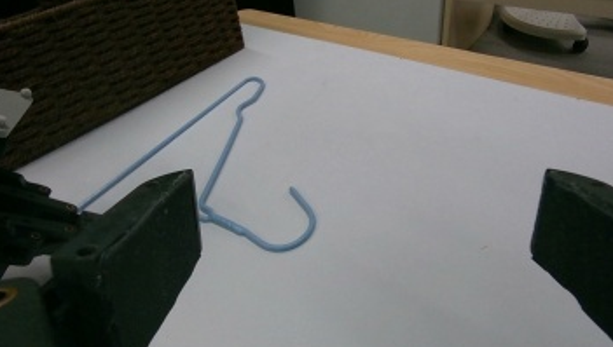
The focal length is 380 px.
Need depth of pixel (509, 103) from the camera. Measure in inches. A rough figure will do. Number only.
14
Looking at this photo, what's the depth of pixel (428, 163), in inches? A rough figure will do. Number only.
13
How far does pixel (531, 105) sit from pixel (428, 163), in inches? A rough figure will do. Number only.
5
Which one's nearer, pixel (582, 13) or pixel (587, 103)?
pixel (587, 103)
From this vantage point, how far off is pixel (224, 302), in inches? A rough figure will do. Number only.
10
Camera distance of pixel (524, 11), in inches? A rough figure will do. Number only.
65
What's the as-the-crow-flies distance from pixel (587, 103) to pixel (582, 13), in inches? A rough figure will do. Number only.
42
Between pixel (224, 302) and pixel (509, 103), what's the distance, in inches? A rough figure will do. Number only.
12
